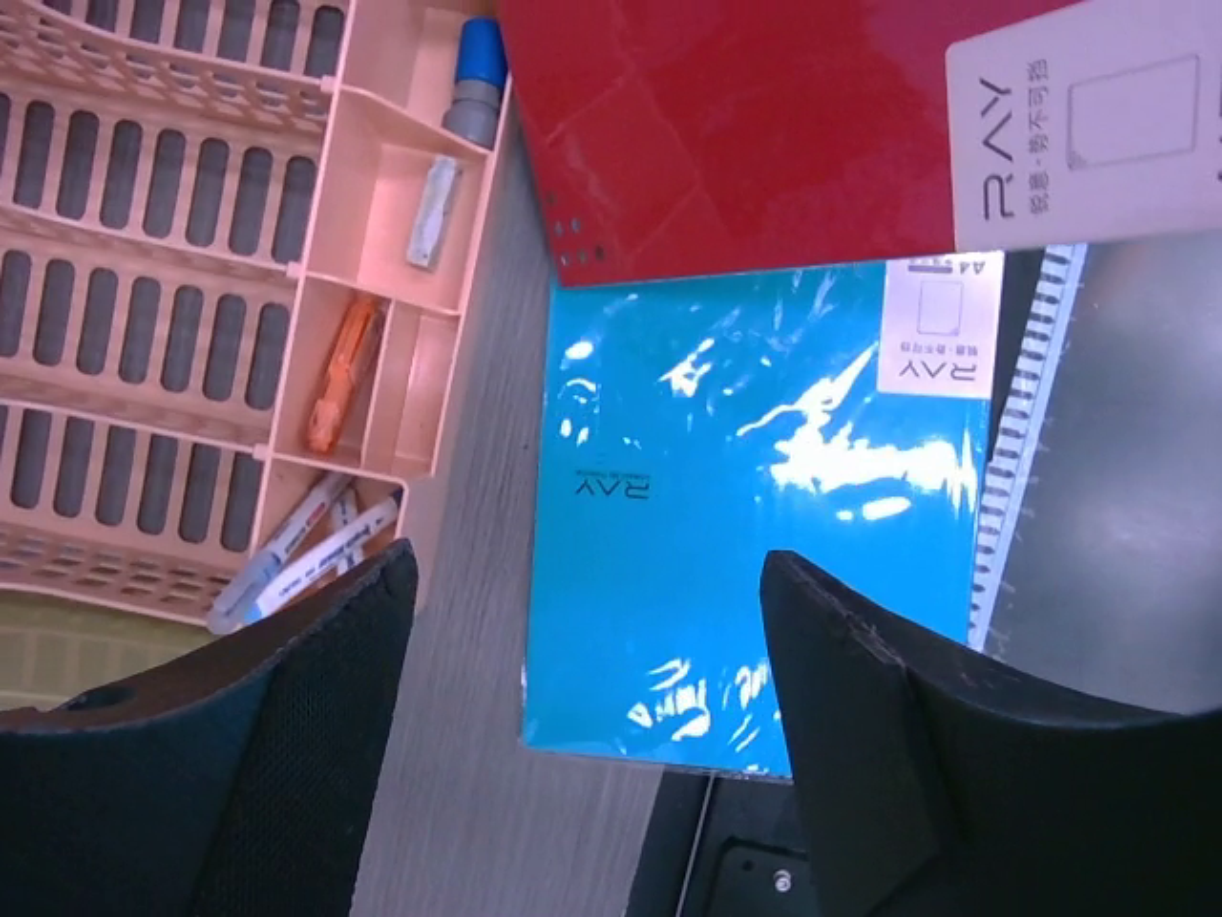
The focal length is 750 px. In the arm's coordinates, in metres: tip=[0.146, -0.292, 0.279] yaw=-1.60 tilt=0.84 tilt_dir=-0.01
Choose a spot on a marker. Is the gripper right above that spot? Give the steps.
Marker: pixel (235, 600)
Where the gripper would land: (609, 479)
Error right in the picture ≈ -0.150 m
Error up in the picture ≈ -0.041 m
Picture right, in the arm's axes = (cos(yaw), sin(yaw)) = (cos(-1.60), sin(-1.60)) = (-0.029, -1.000)
Picture up, in the arm's axes = (-sin(yaw), cos(yaw)) = (1.000, -0.029)
Move = error right · picture right + error up · picture up = -0.150 · (-0.029, -1.000) + (-0.041) · (1.000, -0.029) = (-0.037, 0.151) m
Goal = tip + move = (0.146, -0.292) + (-0.037, 0.151) = (0.109, -0.141) m
Length of the move = √((-0.037)² + 0.151²) = 0.155 m
Lined up (within 0.02 m)? 0.155 ≥ 0.02, so no
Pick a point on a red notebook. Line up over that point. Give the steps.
Red notebook: pixel (711, 134)
Where the gripper would land: (609, 479)
Error right in the picture ≈ 0.040 m
Error up in the picture ≈ 0.137 m
Picture right, in the arm's axes = (cos(yaw), sin(yaw)) = (cos(-1.60), sin(-1.60)) = (-0.029, -1.000)
Picture up, in the arm's axes = (-sin(yaw), cos(yaw)) = (1.000, -0.029)
Move = error right · picture right + error up · picture up = 0.040 · (-0.029, -1.000) + 0.137 · (1.000, -0.029) = (0.136, -0.044) m
Goal = tip + move = (0.146, -0.292) + (0.136, -0.044) = (0.282, -0.336) m
Length of the move = √(0.136² + (-0.044)²) = 0.143 m
Lined up already (within 0.02 m)? 0.143 ≥ 0.02, so no
